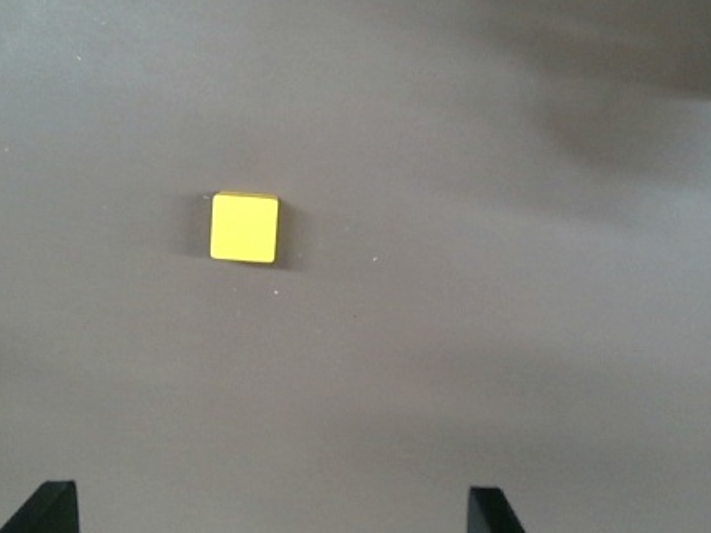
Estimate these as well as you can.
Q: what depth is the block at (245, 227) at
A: 50.5 cm.
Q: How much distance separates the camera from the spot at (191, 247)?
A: 55.6 cm.
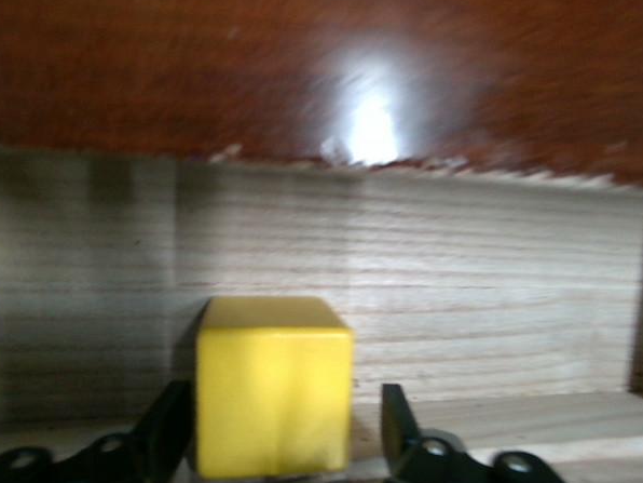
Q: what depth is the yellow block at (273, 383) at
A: 12.5 cm.
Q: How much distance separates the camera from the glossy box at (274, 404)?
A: 12.5 cm.
